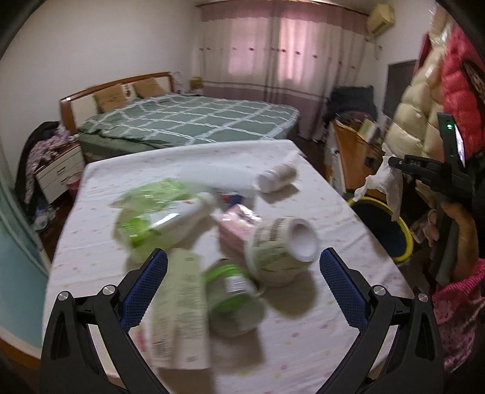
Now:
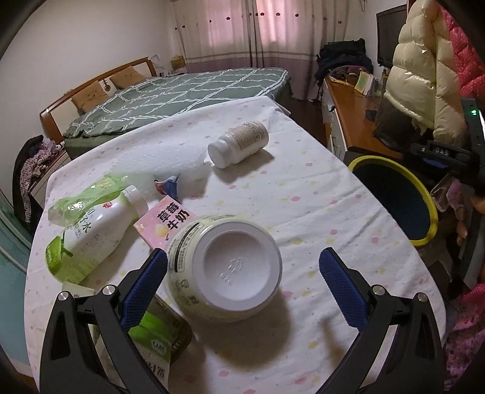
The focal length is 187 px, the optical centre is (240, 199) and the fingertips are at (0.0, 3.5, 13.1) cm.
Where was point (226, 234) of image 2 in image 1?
[298, 224]
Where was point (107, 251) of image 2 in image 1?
[181, 237]
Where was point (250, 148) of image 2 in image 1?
[285, 182]
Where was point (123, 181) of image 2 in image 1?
[188, 188]
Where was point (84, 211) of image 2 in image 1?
[167, 203]
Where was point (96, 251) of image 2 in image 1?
[175, 235]
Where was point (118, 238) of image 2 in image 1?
[190, 229]
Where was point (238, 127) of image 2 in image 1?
[279, 165]
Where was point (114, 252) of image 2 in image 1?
[184, 239]
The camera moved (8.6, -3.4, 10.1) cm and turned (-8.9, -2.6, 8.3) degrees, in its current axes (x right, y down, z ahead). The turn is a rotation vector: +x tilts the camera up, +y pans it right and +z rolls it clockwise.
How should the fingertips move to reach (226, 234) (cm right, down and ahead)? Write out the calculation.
Same point in image 1: (298, 224)
Lens distortion: too large to triangulate
Depth ≈ 10.4 cm
Right of the camera = (x - centre x) * depth / focal length = (226 - 240) * 10.4 / 187 = -0.8 cm
Down from the camera = (y - centre y) * depth / focal length = (234 - 199) * 10.4 / 187 = 1.9 cm
From the fingertips = (right, down, depth) - fingertips = (-0.8, 1.9, 10.4) - (0.0, 3.5, 13.1) = (-0.8, -1.6, -2.7) cm
Between the fingers? no
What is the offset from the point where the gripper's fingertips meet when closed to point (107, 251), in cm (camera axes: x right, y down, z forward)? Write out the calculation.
Same point in image 1: (181, 237)
Lens distortion: too large to triangulate
Depth ≈ 16.8 cm
Right of the camera ≈ -15.3 cm
Down from the camera ≈ 6.0 cm
From the fingertips = (right, down, depth) - fingertips = (-15.3, 6.0, 16.8) - (0.0, 3.5, 13.1) = (-15.3, 2.5, 3.7) cm
Between the fingers? no
